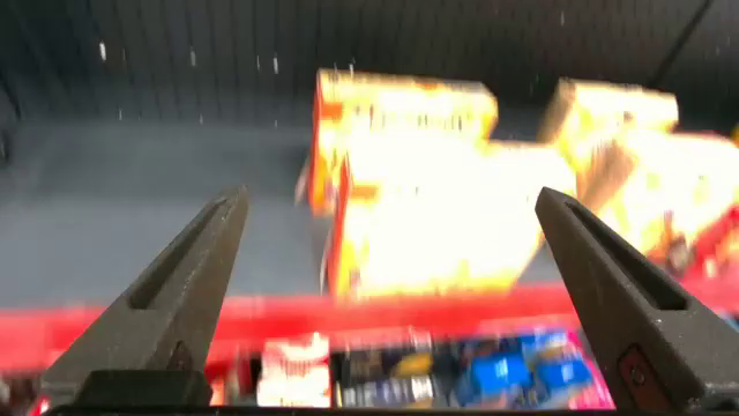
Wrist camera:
What's the distance from my viewpoint to the surface at 98,156?
Its depth is about 16.4 inches.
Tell me how far into the scene the surface at 367,171 sits, measured from the camera.
Close to 9.7 inches.
What depth does the camera see the surface at 586,309 at?
Somewhere near 3.7 inches.
Find the real distance, not the image one, between the surface at 98,156 and the surface at 588,283.
Around 19.1 inches, point to point.
Looking at this photo, is the surface at 102,23 or the surface at 588,283 farther from where the picture was taken?
I think the surface at 102,23.
